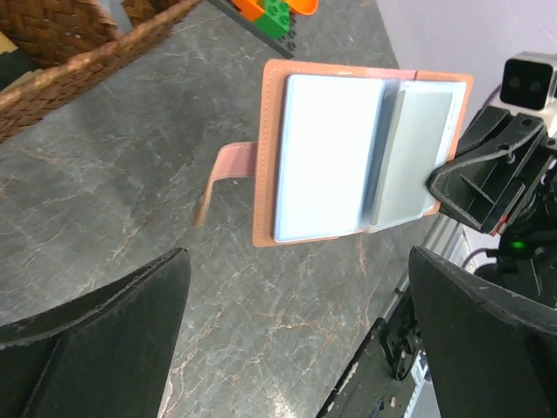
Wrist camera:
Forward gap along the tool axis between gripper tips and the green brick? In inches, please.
11.2 in

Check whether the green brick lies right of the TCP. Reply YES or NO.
NO

